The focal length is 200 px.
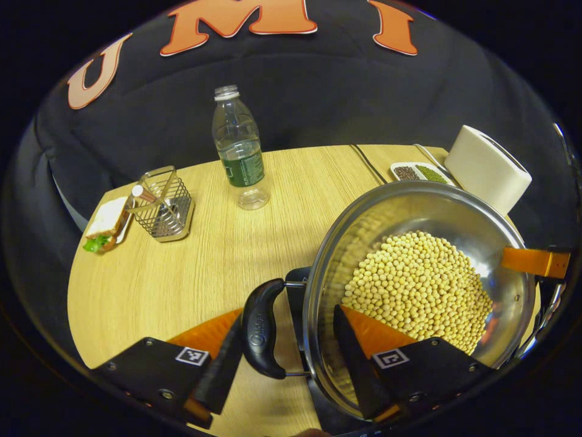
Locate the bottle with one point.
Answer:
(238, 152)

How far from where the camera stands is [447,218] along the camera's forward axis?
19.0 cm

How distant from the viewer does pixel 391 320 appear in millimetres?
152

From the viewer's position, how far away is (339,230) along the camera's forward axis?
0.502 feet

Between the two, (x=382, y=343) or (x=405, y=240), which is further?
(x=405, y=240)

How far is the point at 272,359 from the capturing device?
0.095m

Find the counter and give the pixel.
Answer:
(177, 279)

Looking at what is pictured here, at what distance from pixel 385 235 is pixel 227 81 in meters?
0.529

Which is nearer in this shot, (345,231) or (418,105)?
(345,231)

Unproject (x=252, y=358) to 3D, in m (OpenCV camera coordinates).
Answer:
(-0.025, 0.102, 0.092)

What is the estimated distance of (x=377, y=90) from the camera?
38.8 cm

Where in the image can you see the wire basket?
[163, 207]

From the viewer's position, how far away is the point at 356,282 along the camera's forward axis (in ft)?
0.607

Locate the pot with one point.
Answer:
(419, 291)

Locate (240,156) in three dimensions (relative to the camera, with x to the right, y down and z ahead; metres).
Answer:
(-0.071, -0.100, 0.255)

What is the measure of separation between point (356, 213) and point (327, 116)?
0.455 meters

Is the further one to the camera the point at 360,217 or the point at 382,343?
the point at 360,217

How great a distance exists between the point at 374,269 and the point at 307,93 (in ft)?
1.624

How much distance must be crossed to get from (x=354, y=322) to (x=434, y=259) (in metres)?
0.153

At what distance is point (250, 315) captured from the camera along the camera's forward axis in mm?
118

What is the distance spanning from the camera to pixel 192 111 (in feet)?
1.389
